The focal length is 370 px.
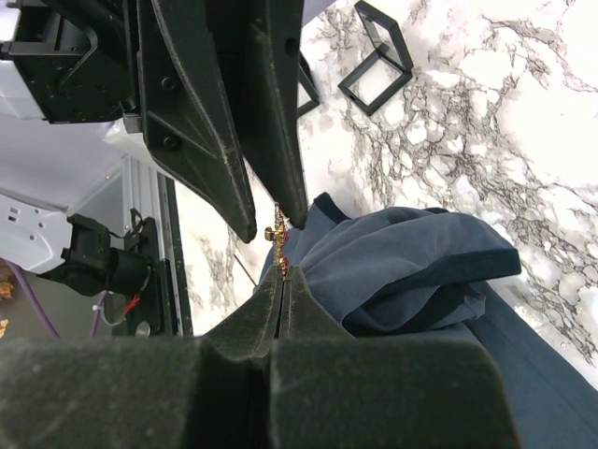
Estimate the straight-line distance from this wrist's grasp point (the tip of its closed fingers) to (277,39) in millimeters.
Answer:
101

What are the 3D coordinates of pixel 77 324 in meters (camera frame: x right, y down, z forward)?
(-0.383, 0.166, 0.619)

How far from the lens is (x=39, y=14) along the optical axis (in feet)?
0.740

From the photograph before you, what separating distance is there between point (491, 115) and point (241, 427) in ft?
1.304

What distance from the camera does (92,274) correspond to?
1.531 feet

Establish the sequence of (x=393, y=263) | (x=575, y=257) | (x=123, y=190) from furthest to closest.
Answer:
(x=123, y=190) → (x=575, y=257) → (x=393, y=263)

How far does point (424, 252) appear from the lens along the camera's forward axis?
245 mm

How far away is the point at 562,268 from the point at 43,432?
350mm

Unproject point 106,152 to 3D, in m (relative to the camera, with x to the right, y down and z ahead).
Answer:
(-0.382, -0.146, 0.712)

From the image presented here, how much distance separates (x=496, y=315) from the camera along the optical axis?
30.2 cm

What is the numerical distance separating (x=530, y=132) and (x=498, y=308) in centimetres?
16.8

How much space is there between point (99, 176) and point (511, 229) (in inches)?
29.48

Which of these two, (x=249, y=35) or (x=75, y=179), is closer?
(x=249, y=35)

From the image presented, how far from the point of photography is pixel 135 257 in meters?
0.532

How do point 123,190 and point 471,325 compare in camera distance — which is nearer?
point 471,325

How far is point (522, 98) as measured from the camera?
1.162ft

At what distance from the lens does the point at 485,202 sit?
1.118ft

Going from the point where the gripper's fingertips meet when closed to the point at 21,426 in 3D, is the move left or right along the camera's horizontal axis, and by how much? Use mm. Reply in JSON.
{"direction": "left", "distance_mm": 17}

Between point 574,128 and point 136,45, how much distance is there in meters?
0.353

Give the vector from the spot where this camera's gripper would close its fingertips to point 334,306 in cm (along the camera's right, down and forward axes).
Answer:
(2.3, 2.2, 4.2)

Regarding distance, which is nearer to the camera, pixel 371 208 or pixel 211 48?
pixel 211 48

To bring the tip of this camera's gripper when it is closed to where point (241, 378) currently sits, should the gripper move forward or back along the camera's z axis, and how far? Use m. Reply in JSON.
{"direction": "back", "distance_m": 0.104}

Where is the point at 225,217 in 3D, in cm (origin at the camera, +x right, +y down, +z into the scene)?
(-3.4, -0.4, 16.3)

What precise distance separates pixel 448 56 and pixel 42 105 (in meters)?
0.398

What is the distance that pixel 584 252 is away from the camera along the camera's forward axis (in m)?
0.288

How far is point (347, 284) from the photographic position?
0.205 m

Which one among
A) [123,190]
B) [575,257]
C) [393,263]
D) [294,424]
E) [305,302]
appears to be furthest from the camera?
[123,190]
